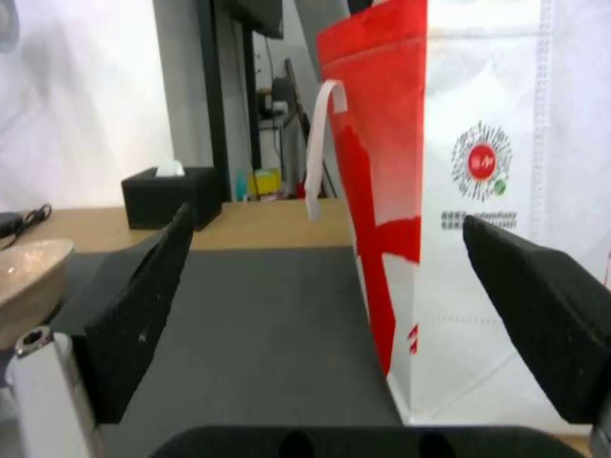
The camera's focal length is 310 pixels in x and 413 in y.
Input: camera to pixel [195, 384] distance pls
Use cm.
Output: 35.2cm.
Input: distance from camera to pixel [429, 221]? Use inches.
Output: 9.4in or so.
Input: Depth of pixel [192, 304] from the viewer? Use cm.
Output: 47.9cm.
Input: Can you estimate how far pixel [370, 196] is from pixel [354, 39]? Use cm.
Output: roughly 10.1cm
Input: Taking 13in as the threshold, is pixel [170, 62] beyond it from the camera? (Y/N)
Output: Y
